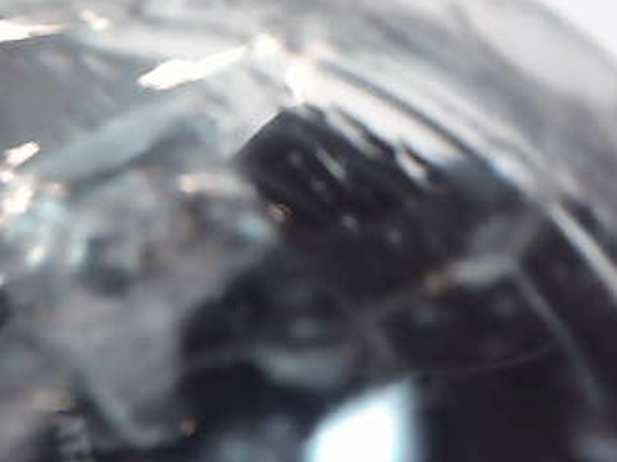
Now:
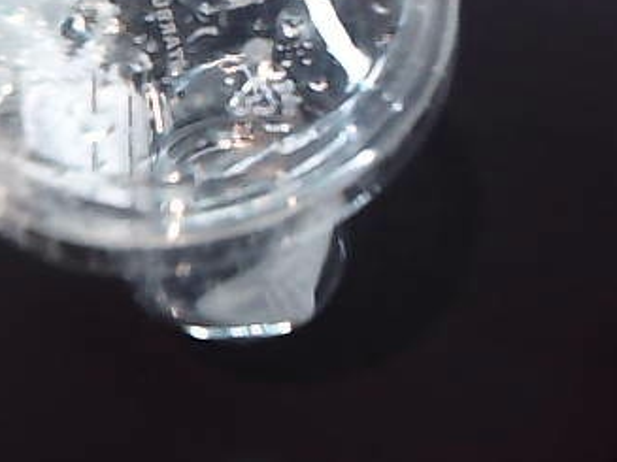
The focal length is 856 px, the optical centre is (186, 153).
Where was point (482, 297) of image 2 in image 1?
out of view
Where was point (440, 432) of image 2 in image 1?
out of view
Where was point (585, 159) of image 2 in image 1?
out of view
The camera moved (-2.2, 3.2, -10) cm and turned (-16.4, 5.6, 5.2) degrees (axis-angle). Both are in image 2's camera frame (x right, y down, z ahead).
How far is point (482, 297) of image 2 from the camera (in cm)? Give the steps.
In image 1: out of view, so can't triangulate
Depth ≈ 21.7 cm
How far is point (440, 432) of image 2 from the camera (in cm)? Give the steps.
In image 1: out of view, so can't triangulate
Depth ≈ 20.3 cm
